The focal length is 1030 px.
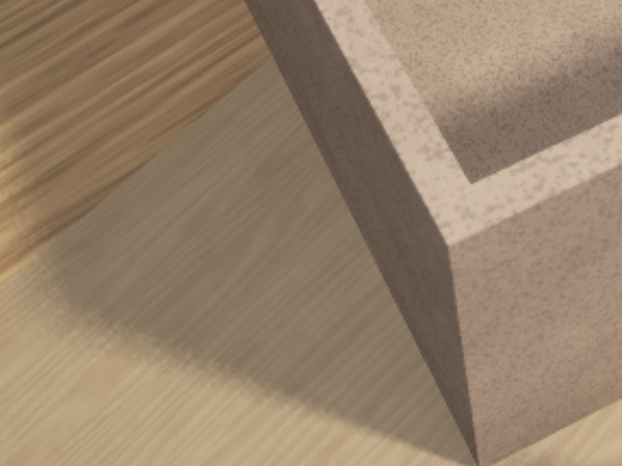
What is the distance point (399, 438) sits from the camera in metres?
0.423

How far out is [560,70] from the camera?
47.8 centimetres

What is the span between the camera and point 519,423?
1.224 ft

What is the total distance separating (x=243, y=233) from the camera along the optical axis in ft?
1.558
